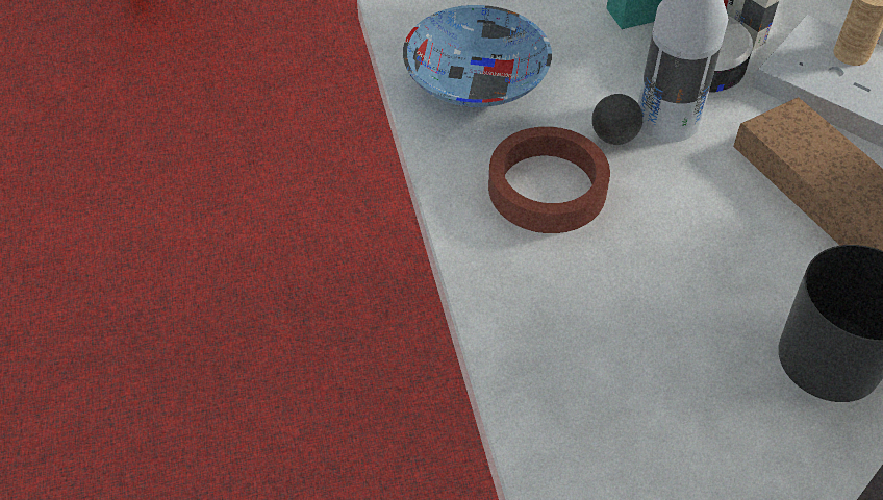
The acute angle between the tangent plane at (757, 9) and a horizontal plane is 90 deg.
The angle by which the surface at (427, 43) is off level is 43 deg.
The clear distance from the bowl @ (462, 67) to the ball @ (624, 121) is 52 millimeters.
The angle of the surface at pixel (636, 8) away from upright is 0 deg.
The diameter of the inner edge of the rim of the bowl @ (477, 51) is 125 millimeters.
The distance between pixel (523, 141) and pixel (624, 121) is 86 millimeters.
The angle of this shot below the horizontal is 51 deg.
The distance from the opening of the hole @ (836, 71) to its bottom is 3 millimeters.
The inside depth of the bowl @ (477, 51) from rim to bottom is 27 millimeters.
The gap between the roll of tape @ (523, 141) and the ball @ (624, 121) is 16 millimeters.
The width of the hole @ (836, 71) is 14 millimeters.
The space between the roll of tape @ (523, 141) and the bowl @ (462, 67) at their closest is 31 millimeters.
